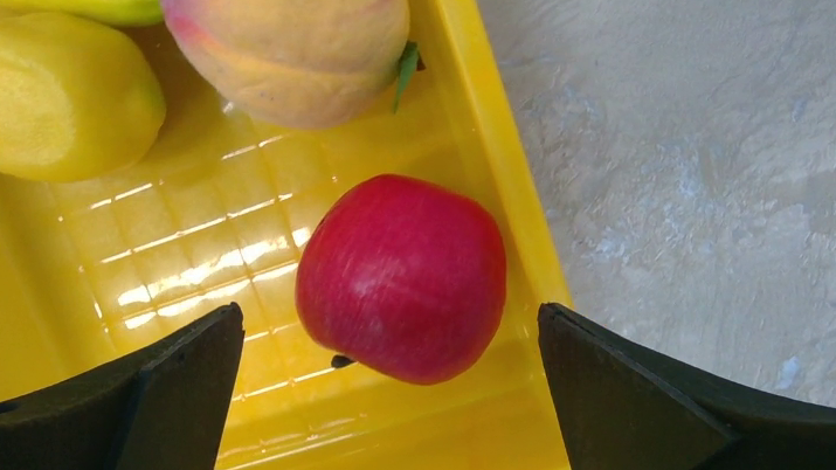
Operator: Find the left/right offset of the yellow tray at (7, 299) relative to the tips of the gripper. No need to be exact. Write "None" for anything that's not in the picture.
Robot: Left 18 cm
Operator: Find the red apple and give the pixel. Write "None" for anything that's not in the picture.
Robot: (403, 278)
